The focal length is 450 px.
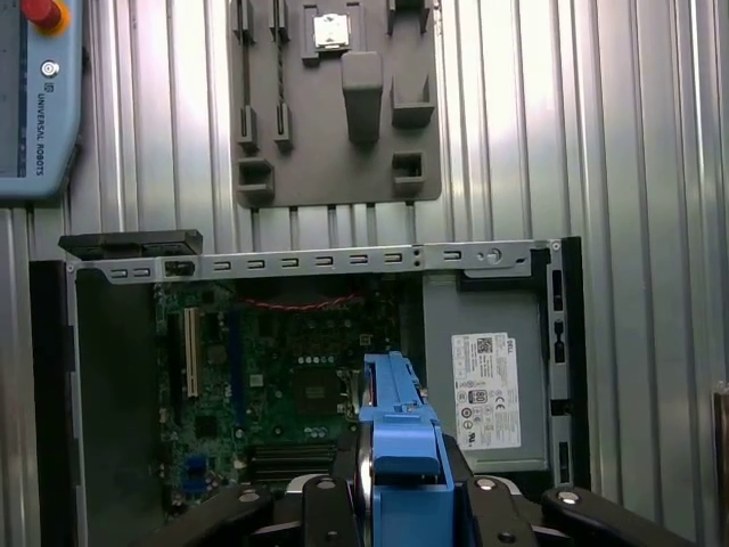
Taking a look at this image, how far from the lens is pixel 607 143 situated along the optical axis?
46.1 cm

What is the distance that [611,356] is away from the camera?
458mm

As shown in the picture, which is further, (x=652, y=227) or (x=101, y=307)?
(x=652, y=227)

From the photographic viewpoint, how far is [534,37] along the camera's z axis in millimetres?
463

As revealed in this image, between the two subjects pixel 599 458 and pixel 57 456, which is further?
pixel 599 458

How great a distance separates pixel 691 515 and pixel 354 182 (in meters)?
0.484

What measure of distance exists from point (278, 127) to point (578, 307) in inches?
12.18

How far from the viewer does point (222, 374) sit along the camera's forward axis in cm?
44.4

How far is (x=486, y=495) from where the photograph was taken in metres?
0.103

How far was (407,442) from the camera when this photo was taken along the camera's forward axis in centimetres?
12.1

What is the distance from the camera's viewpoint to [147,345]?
1.408 feet

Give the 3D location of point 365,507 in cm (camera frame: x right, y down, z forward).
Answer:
(0.0, 5.6, 11.0)

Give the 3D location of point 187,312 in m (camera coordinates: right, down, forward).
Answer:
(-0.171, 0.032, 0.434)

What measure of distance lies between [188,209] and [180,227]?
21mm

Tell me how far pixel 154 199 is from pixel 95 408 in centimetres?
23.2

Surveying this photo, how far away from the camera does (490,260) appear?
11.40 inches

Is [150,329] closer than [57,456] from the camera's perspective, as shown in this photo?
No

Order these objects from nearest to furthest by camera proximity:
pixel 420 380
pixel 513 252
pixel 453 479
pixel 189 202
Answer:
pixel 453 479
pixel 513 252
pixel 420 380
pixel 189 202

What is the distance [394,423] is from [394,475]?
0.065ft

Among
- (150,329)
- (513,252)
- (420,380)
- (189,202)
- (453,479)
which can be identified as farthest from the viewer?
(189,202)

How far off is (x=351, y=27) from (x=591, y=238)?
32.4 centimetres

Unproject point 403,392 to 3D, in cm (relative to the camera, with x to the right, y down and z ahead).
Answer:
(1.5, 4.4, 17.4)

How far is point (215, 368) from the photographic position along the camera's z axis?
0.443 metres
